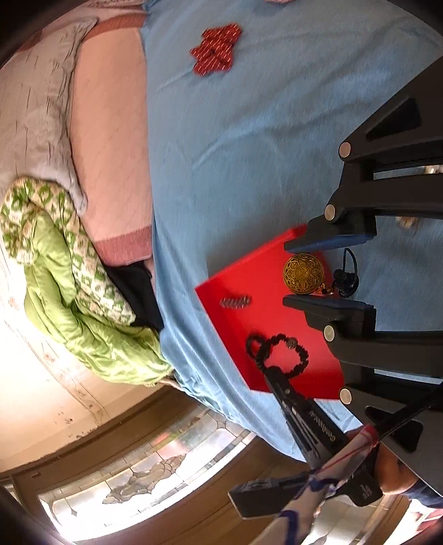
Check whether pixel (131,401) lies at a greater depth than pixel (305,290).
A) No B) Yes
B
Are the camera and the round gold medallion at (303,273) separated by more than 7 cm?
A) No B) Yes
B
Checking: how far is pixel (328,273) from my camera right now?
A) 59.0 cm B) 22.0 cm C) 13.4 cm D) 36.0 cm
B
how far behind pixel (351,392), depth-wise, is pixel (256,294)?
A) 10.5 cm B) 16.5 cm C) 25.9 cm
C
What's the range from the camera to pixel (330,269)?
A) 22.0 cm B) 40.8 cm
A
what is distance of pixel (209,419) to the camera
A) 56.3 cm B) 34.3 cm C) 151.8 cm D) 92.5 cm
D
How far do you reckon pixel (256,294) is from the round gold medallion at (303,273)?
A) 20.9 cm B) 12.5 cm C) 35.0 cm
A
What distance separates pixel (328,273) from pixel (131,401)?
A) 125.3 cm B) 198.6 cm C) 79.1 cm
A
